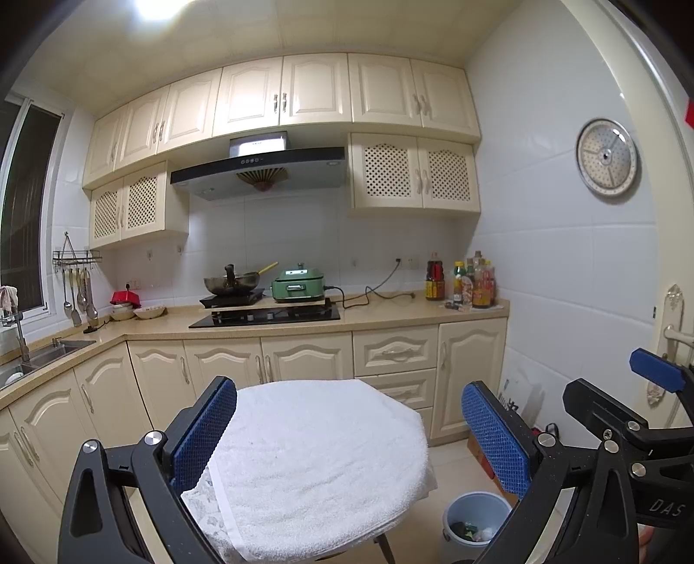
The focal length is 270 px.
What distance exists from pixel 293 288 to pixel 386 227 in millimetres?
685

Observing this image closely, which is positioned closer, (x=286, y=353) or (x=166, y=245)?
(x=286, y=353)

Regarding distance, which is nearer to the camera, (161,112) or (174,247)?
(161,112)

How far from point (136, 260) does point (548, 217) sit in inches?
91.08

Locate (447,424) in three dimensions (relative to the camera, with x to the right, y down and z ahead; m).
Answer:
(0.545, 0.674, 1.237)

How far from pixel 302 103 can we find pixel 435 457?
187.2 centimetres

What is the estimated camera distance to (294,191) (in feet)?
4.916

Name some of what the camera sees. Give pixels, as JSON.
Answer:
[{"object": "sink", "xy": [39, 355]}, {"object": "light blue trash bin", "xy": [476, 519]}, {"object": "round table", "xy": [312, 459]}, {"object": "stove", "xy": [264, 314]}]

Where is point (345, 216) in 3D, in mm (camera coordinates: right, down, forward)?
(10, -461, 1557)

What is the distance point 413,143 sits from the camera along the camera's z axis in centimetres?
132.1

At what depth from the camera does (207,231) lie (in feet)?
4.859

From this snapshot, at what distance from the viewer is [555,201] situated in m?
0.750

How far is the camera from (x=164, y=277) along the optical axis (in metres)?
1.494

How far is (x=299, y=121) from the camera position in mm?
1118

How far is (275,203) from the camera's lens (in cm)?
150.1

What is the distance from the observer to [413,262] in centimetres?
163.8

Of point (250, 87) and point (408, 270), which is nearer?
point (250, 87)

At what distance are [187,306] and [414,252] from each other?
1.465 meters
